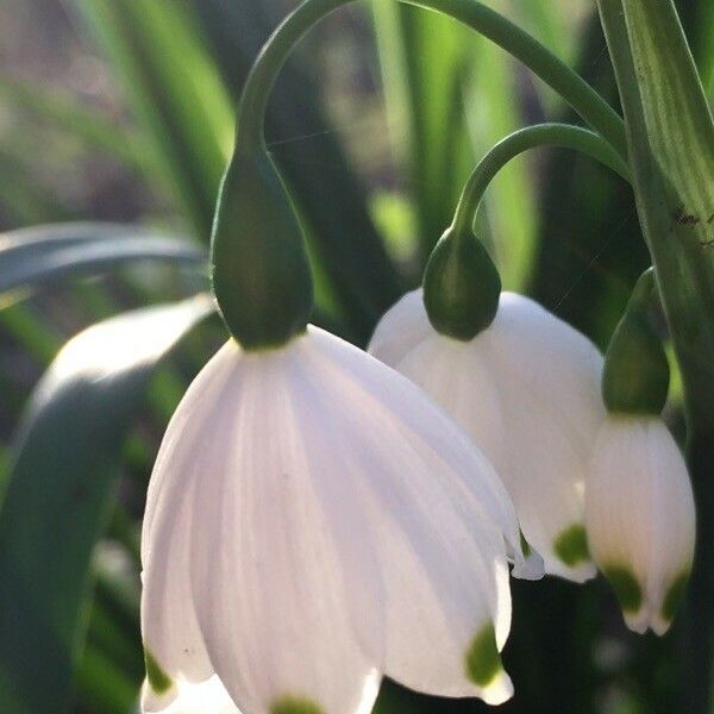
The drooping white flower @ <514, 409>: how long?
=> Maybe 2.0cm.
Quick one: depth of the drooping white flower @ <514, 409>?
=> The drooping white flower @ <514, 409> sits about 11.4cm away.
